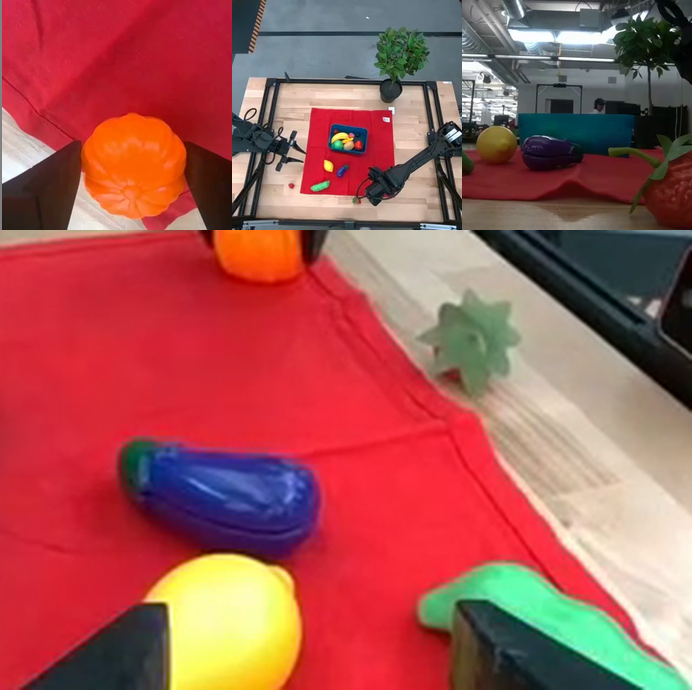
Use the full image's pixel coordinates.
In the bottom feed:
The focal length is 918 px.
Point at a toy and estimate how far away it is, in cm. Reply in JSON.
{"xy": [258, 240], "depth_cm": 44.6}
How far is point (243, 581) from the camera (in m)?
0.240
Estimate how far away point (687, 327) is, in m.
0.381
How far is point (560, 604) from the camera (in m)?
0.244
